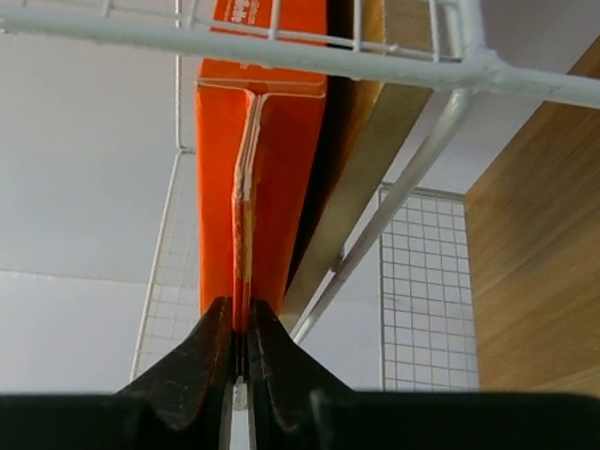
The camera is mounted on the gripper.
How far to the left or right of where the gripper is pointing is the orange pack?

right by 6 mm

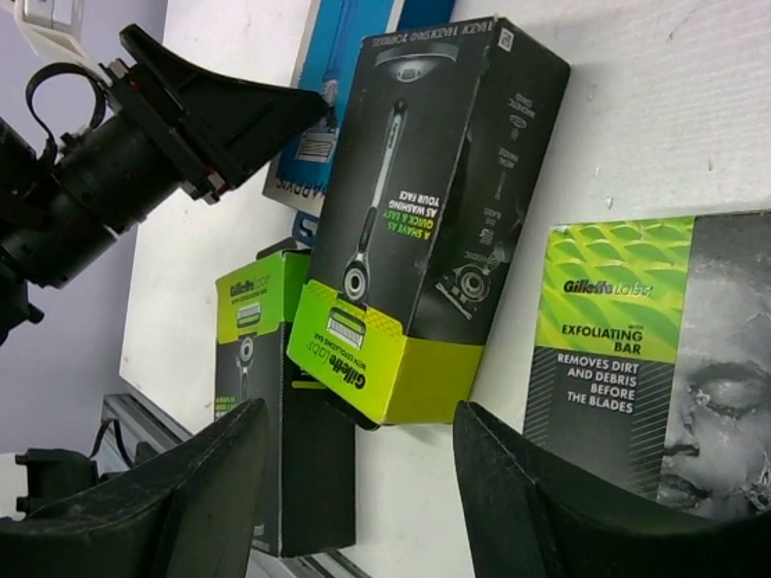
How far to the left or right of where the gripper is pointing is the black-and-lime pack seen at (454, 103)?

right by 43 mm

